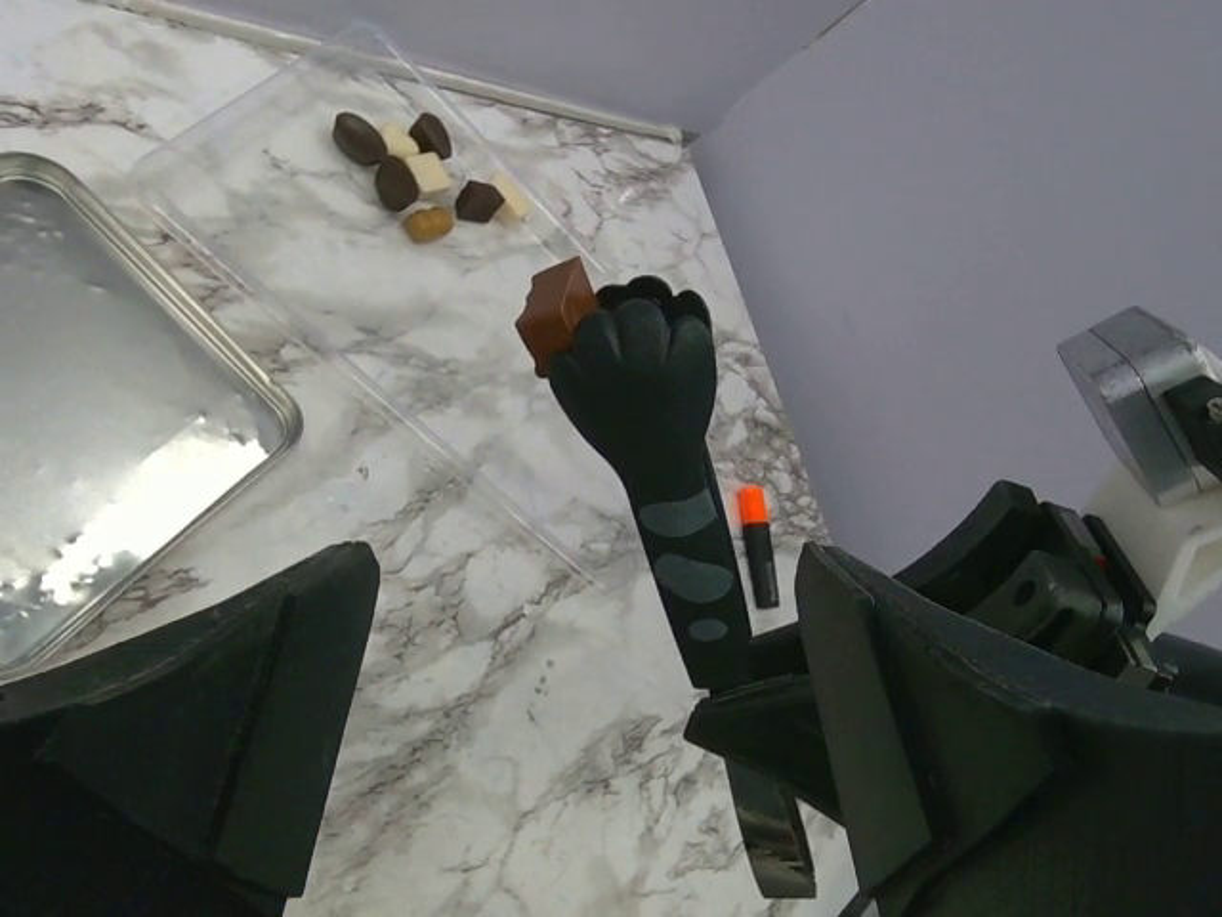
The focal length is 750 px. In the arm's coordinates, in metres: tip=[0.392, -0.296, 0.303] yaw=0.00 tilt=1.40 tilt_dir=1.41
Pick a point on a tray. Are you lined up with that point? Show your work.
Tray: at (138, 415)
Spot straight below the gripper: (197, 717)
Offset right in the picture ≈ -0.059 m
Offset up in the picture ≈ 0.134 m
Picture right, in the arm's axes = (cos(yaw), sin(yaw)) = (cos(0.00), sin(0.00)) = (1.000, 0.000)
Picture up, in the arm's axes = (-sin(yaw), cos(yaw)) = (0.000, 1.000)
Move = offset right × picture right + offset up × picture up = -0.059 × (1.000, 0.000) + 0.134 × (0.000, 1.000) = (-0.059, 0.134) m
Goal = tip + move = (0.392, -0.296) + (-0.059, 0.134) = (0.333, -0.162) m
Distance to move = √((-0.059)² + 0.134²) = 0.146 m
Lined up (within 0.02 m)? 0.146 ≥ 0.02, so no
